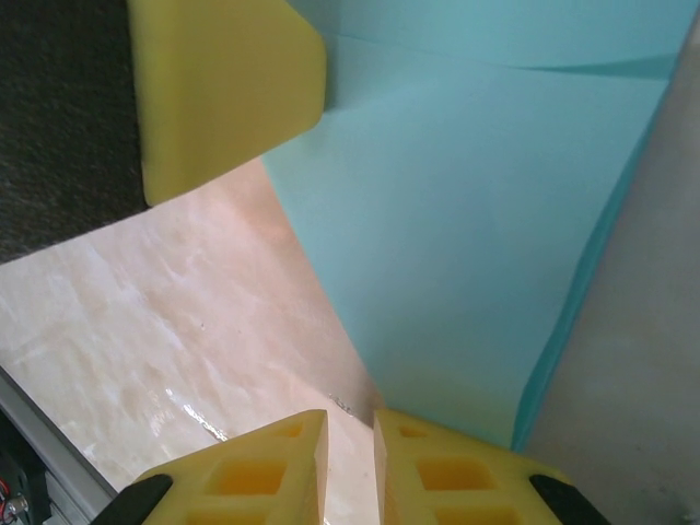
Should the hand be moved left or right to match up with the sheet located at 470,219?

Right for the sheet located at 470,219.

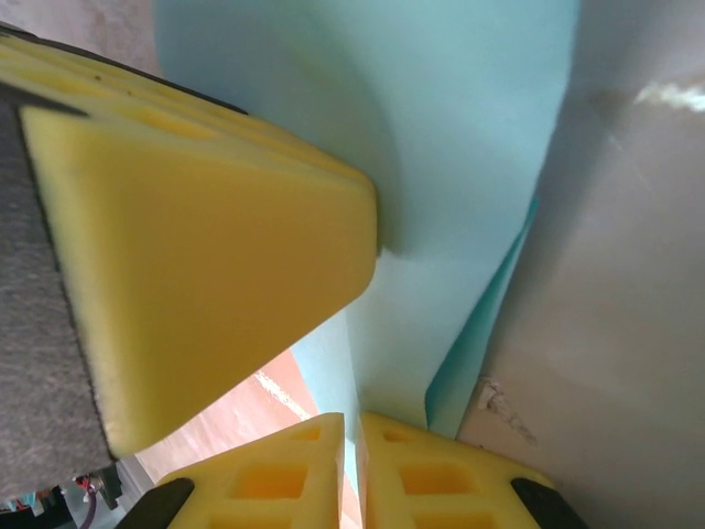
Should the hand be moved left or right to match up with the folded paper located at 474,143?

Right for the folded paper located at 474,143.

